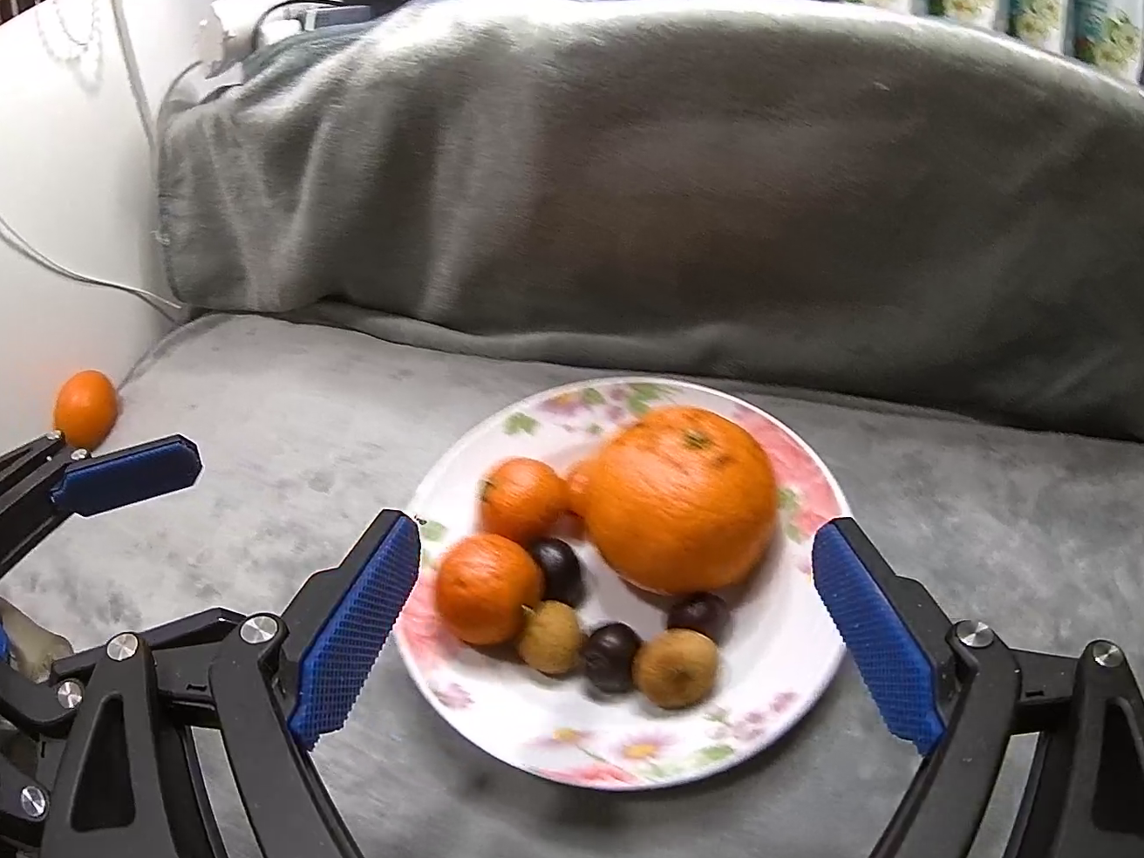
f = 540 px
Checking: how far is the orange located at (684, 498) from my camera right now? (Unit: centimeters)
Approximately 17.1 cm.
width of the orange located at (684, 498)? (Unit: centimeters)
The orange located at (684, 498): about 6.7 cm.
